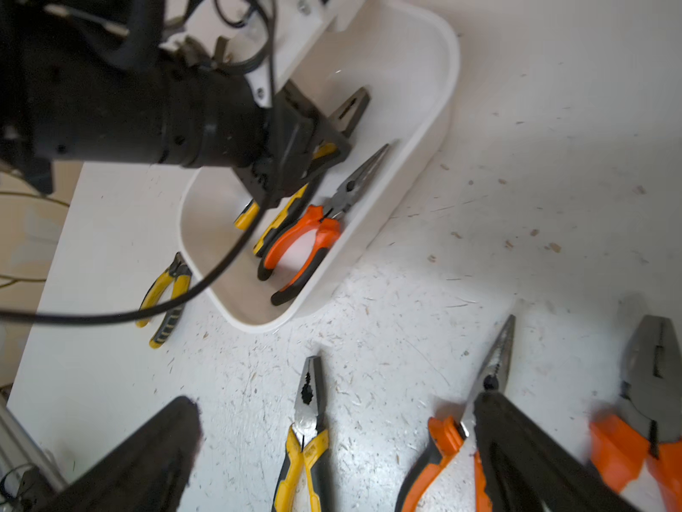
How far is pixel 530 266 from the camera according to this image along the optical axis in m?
0.199

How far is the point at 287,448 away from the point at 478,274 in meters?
0.191

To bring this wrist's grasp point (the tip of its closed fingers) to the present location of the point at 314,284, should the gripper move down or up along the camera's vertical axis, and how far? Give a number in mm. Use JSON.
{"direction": "up", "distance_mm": 32}

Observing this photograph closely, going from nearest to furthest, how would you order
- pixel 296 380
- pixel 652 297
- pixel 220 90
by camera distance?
pixel 220 90, pixel 652 297, pixel 296 380

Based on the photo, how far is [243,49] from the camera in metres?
0.156

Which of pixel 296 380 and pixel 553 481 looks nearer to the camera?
pixel 553 481

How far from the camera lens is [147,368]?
326 millimetres

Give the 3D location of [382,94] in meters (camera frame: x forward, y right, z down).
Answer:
(0.263, 0.037, -0.138)

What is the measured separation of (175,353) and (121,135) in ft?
0.829

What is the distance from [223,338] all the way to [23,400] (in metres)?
0.411

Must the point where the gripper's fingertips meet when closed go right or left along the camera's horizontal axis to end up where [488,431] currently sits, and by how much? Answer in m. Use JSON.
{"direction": "right", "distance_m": 0.048}

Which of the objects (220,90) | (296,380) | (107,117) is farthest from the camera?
(296,380)

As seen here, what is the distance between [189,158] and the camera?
0.157 metres

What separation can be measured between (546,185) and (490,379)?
5.04 inches

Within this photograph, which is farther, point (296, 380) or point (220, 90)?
point (296, 380)

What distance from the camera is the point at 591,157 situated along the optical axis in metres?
0.196

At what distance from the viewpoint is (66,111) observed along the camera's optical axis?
0.110 metres

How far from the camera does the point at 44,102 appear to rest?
4.12 inches

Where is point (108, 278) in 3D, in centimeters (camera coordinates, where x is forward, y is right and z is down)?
(38.8, -32.7, 2.9)

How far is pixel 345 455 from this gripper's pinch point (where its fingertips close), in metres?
0.160

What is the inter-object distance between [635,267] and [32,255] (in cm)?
78.6

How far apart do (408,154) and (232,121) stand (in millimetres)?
106

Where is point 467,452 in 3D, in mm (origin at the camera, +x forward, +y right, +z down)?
(195, 83, 120)

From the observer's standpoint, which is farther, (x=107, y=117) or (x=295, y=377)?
(x=295, y=377)

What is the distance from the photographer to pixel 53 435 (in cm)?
37.4

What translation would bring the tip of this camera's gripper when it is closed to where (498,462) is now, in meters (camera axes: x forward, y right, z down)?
(-0.010, 0.049, 0.007)

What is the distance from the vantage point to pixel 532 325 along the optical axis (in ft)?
0.634
